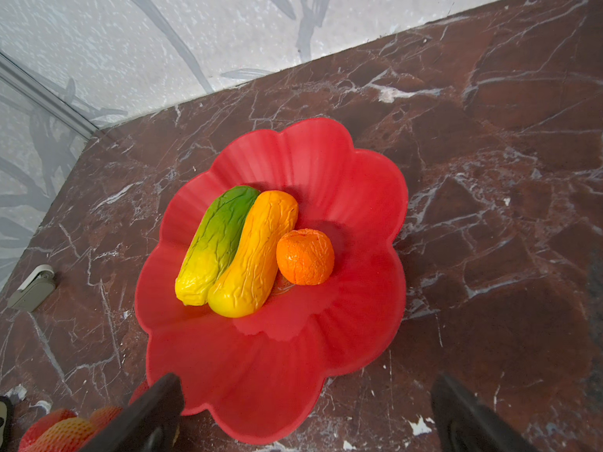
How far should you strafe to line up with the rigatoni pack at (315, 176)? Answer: not in the image
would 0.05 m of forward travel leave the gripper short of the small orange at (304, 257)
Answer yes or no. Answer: yes
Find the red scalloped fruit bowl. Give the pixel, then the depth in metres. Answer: (343, 170), 0.236 m
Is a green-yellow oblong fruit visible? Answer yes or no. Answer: yes
